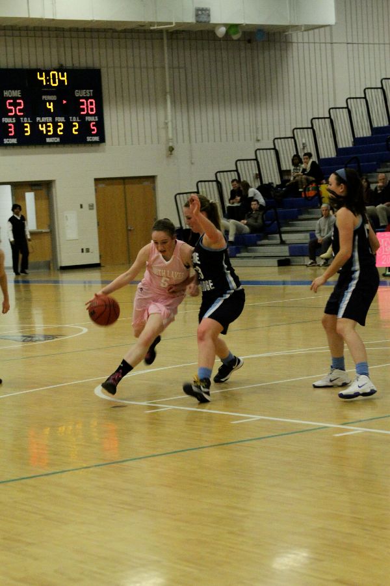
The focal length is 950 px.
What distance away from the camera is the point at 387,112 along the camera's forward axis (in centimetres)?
2606

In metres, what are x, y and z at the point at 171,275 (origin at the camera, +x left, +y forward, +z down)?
(0.18, 7.15, -0.13)

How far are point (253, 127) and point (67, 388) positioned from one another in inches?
841

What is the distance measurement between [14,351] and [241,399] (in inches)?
152

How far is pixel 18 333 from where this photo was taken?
11.5 meters

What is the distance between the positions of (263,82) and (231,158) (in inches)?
98.1

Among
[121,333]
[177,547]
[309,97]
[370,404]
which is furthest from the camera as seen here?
[309,97]

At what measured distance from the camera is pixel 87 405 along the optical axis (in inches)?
263

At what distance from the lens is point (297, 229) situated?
23.1 m

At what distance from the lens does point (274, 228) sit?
23734mm

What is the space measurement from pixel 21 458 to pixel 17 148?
65.5 feet

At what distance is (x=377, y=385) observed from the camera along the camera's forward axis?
6.84 meters

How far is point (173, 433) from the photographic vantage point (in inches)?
223

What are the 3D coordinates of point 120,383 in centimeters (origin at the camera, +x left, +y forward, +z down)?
(59, 759, 72)

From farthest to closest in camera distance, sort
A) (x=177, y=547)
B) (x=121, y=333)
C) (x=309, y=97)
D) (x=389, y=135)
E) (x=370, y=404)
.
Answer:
1. (x=309, y=97)
2. (x=389, y=135)
3. (x=121, y=333)
4. (x=370, y=404)
5. (x=177, y=547)

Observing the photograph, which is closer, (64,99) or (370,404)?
(370,404)

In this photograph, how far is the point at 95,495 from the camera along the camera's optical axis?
4395 millimetres

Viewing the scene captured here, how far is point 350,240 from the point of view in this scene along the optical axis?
6.39 meters

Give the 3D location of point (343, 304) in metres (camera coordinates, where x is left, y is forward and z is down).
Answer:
(-1.01, 6.46, 0.08)

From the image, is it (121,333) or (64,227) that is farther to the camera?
(64,227)

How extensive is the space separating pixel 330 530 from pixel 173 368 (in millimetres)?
4527

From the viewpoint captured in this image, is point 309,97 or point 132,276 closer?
point 132,276

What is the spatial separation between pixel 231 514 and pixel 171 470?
2.81ft
